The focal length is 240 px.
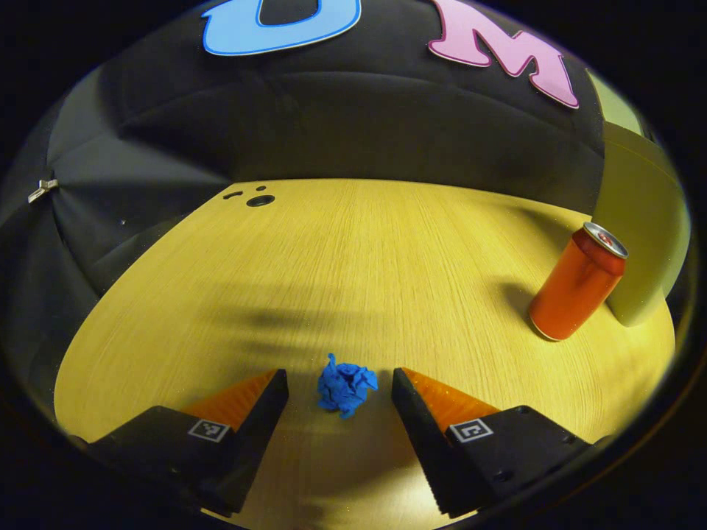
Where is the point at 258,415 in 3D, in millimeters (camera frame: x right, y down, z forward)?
(-41, 76, 78)

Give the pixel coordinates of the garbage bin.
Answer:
(644, 228)

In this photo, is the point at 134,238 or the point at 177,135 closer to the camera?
the point at 177,135

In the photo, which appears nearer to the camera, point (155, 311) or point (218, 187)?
point (155, 311)

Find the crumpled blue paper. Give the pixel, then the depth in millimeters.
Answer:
[344, 385], 122 millimeters

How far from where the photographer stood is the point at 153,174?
352 millimetres

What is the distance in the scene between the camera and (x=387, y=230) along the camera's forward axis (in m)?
0.30

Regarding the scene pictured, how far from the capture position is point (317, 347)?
160 millimetres

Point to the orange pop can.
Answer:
(576,283)

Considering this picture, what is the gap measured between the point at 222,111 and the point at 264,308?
1.382 ft

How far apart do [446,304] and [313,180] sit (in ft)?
1.33

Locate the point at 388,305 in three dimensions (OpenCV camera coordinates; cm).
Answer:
(3.0, 3.9, 19.8)

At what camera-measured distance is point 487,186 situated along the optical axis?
0.44m

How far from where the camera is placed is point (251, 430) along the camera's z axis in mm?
67

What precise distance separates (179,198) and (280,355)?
0.51 m

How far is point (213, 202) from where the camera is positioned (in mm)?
410

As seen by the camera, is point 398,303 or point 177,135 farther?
point 177,135

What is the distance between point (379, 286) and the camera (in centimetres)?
21.7

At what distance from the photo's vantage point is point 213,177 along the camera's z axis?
42.6cm

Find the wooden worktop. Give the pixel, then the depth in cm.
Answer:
(334, 265), 24.0 cm

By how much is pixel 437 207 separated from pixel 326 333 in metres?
0.31
